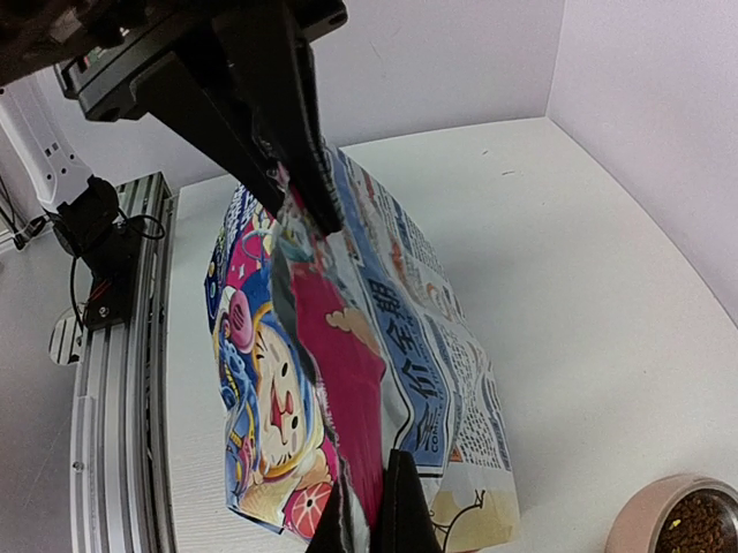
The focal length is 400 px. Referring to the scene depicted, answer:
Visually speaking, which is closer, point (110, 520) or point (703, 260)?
point (110, 520)

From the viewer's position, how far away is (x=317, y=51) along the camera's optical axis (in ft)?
1.749

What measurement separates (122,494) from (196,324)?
0.215 metres

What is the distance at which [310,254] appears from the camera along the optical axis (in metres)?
0.108

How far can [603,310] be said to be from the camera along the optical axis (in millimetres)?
408

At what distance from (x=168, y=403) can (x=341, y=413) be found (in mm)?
374

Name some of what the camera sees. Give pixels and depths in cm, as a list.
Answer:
- pouch [347, 346]: 9.3 cm

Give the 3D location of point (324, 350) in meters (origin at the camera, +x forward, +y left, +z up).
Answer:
(0.087, 0.008, -0.016)

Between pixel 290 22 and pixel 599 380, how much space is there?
41.6cm

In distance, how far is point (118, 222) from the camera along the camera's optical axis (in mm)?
526

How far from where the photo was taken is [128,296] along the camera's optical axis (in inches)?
17.70

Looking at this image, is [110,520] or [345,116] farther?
[345,116]

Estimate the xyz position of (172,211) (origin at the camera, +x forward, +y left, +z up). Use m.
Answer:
(0.587, 0.305, 0.107)

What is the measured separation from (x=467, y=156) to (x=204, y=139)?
1.882 feet

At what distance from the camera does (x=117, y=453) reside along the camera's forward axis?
328mm

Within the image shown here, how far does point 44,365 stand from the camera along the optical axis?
0.396 metres

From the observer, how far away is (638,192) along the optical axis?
1.743 feet

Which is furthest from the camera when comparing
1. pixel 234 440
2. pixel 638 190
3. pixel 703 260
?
pixel 638 190
